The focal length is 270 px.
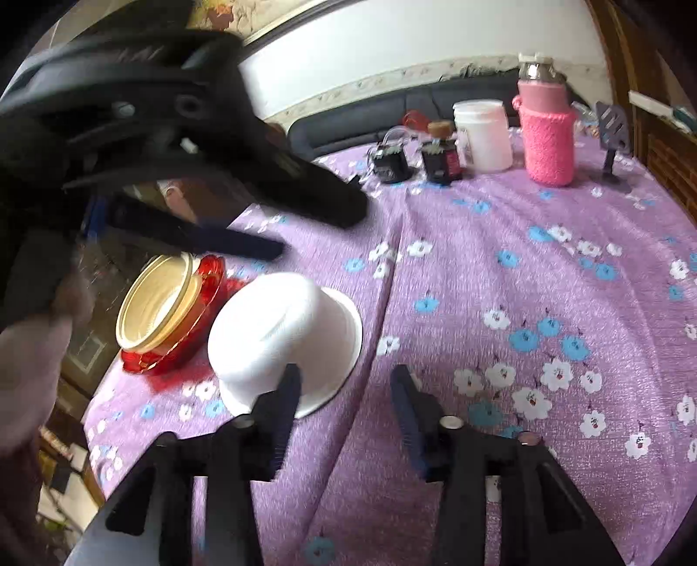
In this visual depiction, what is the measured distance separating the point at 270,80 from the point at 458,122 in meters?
1.833

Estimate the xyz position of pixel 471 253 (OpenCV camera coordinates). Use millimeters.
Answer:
(124, -46, 238)

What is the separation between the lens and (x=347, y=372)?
0.648 feet

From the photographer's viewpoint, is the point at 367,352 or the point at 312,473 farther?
the point at 367,352

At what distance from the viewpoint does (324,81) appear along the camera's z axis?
51.85 inches

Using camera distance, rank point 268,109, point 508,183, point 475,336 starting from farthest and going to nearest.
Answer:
1. point 268,109
2. point 508,183
3. point 475,336

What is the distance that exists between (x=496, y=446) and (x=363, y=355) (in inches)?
5.75

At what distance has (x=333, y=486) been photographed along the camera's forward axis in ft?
0.466

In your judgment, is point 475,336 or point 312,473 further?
point 475,336

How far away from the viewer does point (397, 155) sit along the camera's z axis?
14.91 inches

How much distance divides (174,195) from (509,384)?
5.085 feet

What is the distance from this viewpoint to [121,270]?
2294 millimetres

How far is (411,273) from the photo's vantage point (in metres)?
0.251

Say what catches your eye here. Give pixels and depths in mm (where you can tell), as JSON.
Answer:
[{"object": "dark small bottle", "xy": [440, 161], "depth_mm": 332}, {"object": "red glass plate", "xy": [192, 331]}, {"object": "dark sofa", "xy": [392, 109], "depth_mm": 1163}, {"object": "white jar", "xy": [484, 135], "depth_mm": 298}, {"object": "white bowl", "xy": [279, 331], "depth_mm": 168}, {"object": "slotted stand", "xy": [612, 135]}]

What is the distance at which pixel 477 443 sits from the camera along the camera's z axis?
0.216ft

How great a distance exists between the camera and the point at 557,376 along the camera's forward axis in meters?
0.132

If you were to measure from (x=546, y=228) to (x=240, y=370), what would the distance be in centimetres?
31.2

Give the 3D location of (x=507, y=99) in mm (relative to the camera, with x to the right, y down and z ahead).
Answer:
(807, -997, 853)
